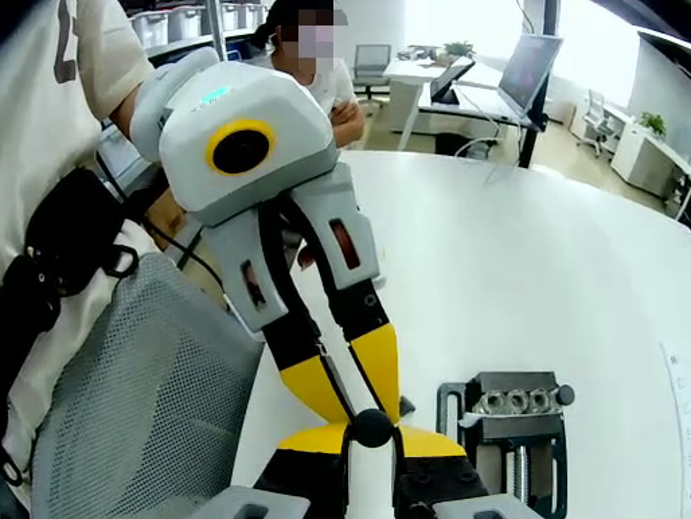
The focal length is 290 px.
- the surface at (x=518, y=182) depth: 0.514 m
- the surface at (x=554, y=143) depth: 3.032 m
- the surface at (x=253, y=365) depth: 0.293 m
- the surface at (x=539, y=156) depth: 2.623 m
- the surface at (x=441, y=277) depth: 0.341 m
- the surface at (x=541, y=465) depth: 0.150 m
